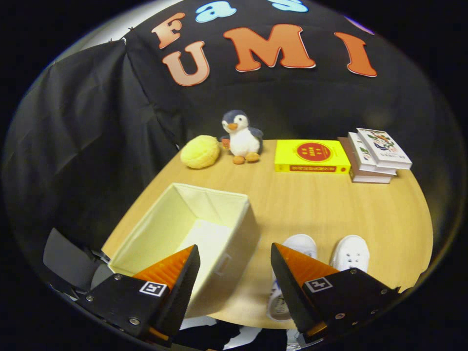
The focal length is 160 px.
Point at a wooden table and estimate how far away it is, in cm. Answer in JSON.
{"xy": [314, 204], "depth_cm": 38.4}
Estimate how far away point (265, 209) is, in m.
0.416
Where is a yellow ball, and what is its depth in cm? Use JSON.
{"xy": [200, 151], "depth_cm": 59.2}
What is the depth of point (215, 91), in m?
0.717
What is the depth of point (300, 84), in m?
0.525
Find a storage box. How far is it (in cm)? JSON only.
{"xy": [188, 229], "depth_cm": 39.1}
